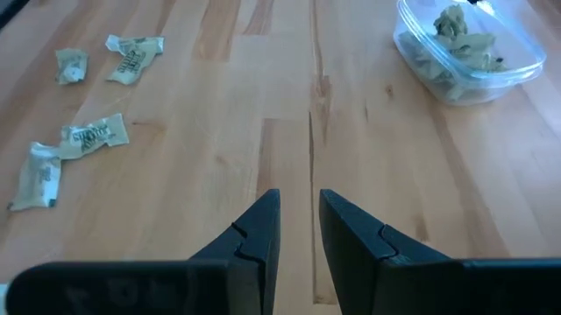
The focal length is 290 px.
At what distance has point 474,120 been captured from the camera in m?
0.272

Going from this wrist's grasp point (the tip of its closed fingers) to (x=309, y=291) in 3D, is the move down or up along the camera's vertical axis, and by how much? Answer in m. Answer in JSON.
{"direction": "down", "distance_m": 0.072}

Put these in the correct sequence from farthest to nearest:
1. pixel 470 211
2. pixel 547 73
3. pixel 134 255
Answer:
pixel 547 73
pixel 470 211
pixel 134 255

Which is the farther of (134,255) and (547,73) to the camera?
(547,73)

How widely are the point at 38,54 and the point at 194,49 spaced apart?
0.170 m

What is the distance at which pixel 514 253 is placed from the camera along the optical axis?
0.204 metres

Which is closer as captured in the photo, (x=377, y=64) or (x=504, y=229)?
(x=504, y=229)

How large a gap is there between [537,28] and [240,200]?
0.429 m

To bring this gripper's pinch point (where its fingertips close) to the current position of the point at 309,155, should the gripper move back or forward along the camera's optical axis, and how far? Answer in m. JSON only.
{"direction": "forward", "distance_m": 0.138}

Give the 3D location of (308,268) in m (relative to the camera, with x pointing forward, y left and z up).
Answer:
(0.197, -0.021, -0.077)

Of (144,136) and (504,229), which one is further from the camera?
(144,136)

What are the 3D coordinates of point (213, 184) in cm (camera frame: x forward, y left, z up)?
(23.0, 5.2, -2.2)

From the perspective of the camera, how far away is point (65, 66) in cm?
29.2

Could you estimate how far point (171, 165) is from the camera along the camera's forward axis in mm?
239

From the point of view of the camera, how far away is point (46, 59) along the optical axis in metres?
0.308

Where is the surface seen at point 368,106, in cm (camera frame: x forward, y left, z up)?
(28.0, -8.9, 4.9)

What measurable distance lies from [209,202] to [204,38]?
210 millimetres

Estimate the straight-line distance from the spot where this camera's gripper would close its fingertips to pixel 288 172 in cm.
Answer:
12.8

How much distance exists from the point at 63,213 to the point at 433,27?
400mm

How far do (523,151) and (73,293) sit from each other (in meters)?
0.330

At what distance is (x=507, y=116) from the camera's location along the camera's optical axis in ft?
0.904

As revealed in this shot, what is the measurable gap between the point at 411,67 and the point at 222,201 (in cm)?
24.5

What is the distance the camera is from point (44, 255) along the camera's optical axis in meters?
0.197

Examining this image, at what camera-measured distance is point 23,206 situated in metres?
0.213

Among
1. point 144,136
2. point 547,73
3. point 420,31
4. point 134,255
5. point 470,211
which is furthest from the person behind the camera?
point 547,73

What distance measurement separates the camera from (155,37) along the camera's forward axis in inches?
13.05

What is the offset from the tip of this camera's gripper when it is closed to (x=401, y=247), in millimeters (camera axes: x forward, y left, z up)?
(-45, -18, -2)
